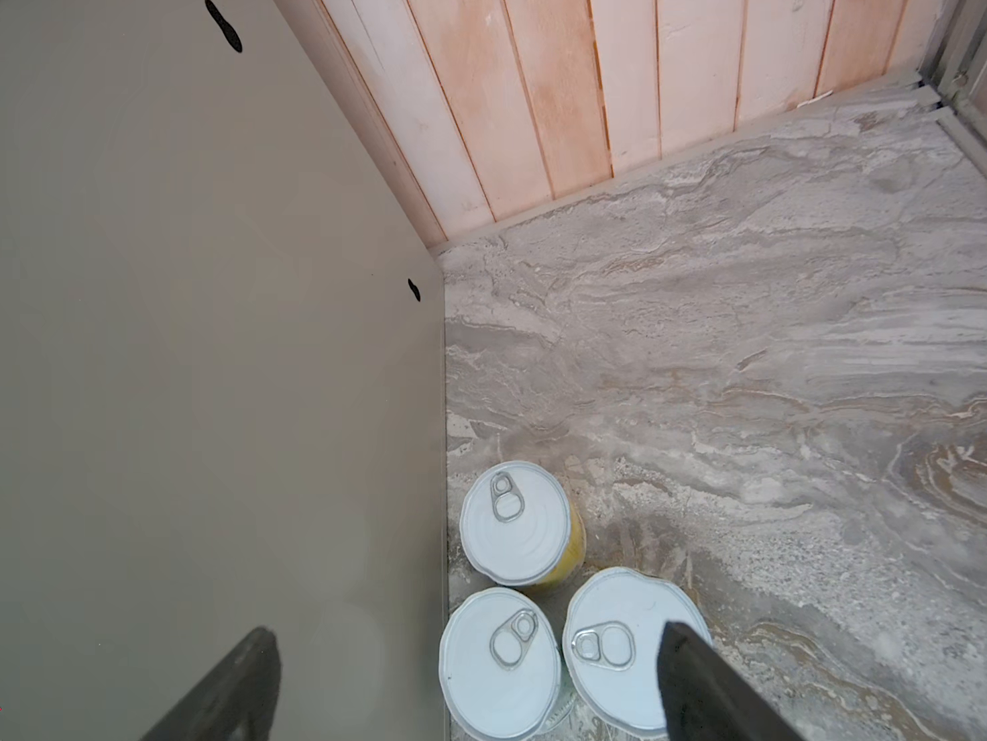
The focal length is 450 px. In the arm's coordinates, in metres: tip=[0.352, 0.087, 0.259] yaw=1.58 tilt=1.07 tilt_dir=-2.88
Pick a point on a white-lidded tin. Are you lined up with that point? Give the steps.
White-lidded tin: at (623, 605)
Where the gripper would land if it went straight down: (601, 671)
Gap right in the picture: about 0.017 m
Gap up in the picture: about 0.029 m
Picture right, in the arm's axes = (cos(yaw), sin(yaw)) = (cos(1.58), sin(1.58)) = (-0.009, 1.000)
Picture up, in the arm's axes = (-sin(yaw), cos(yaw)) = (-1.000, -0.009)
Move = gap right * picture right + gap up * picture up = 0.017 * (-0.009, 1.000) + 0.029 * (-1.000, -0.009) = (-0.029, 0.017) m
Target = tip + move = (0.352, 0.087) + (-0.029, 0.017) = (0.323, 0.104) m
Length of the move = sqrt((-0.029)^2 + 0.017^2) = 0.034 m
Lined up (within 0.02 m)? 0.034 >= 0.02, so no
